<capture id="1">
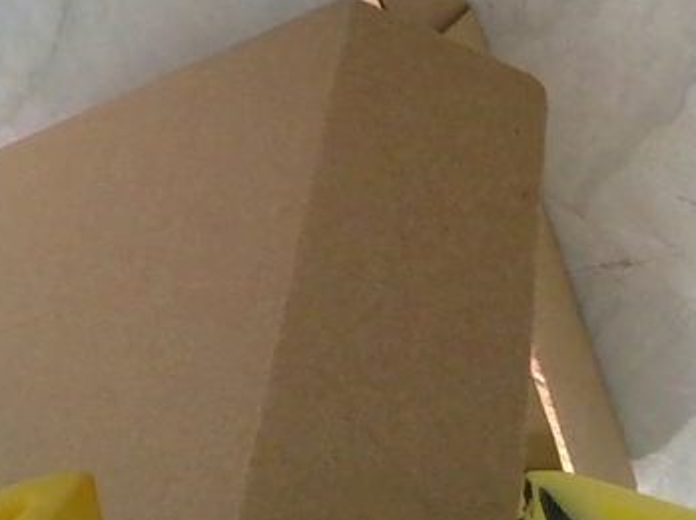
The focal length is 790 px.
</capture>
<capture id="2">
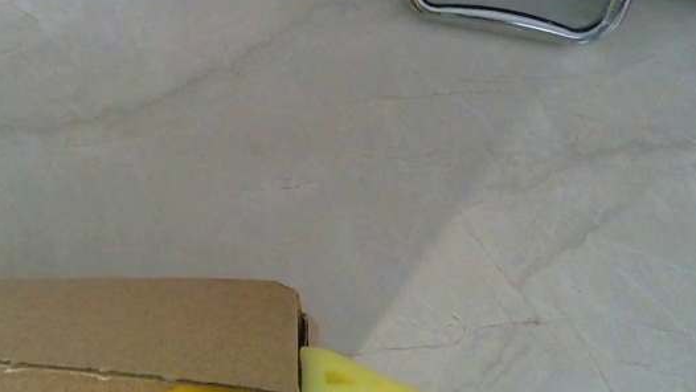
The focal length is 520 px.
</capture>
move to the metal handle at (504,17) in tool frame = right: 4 inches / up: 1 inch / forward: 8 inches
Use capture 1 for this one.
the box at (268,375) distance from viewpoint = 4 inches
